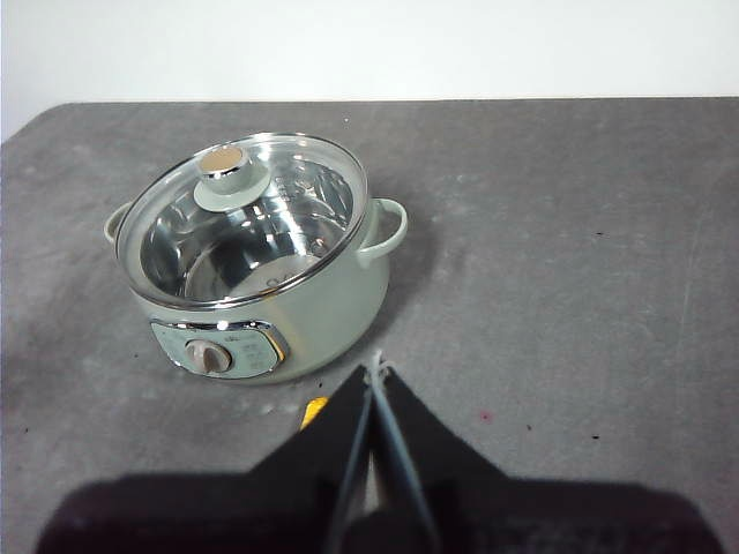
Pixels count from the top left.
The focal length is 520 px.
the spot at pixel (87, 347) depth from viewpoint (cm) ... 57.9
sensor-to-spot at pixel (492, 95) distance (cm) ... 78.9
measured depth of the pot at (260, 260) (cm) ... 59.8
the spot at pixel (236, 338) depth (from camera) (cm) ... 42.4
further back: the spot at pixel (189, 185) or the spot at pixel (185, 85) ... spot at pixel (185, 85)
3D dist the pot at (260, 260) to the spot at pixel (185, 85) (cm) ... 48.9
Distance (the spot at pixel (87, 347), the spot at pixel (236, 338)) (cm) ... 26.0
